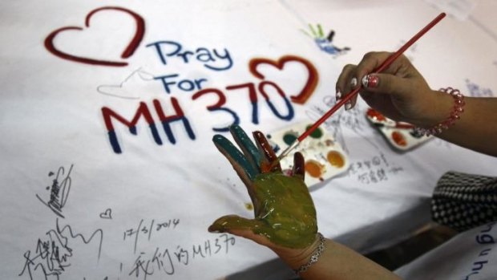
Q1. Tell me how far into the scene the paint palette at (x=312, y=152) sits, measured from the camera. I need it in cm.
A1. The camera is 79.0 centimetres from the paint palette at (x=312, y=152).

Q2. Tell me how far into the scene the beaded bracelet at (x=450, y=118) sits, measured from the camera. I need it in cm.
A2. The camera is 71.8 centimetres from the beaded bracelet at (x=450, y=118).

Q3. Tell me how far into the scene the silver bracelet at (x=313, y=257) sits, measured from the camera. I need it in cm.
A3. The camera is 59.3 centimetres from the silver bracelet at (x=313, y=257).

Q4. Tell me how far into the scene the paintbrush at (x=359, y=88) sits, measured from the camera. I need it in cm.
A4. The camera is 66.8 centimetres from the paintbrush at (x=359, y=88).

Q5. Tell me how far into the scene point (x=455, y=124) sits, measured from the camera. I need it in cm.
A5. The camera is 72.2 centimetres from point (x=455, y=124).

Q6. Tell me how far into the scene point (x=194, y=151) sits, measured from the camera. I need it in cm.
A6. The camera is 75.4 centimetres from point (x=194, y=151).

